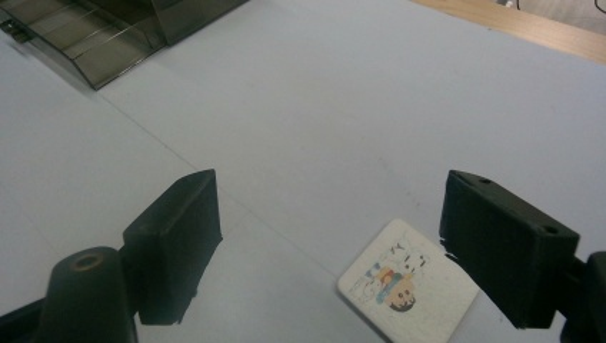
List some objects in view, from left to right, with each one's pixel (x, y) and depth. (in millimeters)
1. transparent gray plastic organizer: [102, 40]; 304 mm
2. white square coaster: [403, 282]; 166 mm

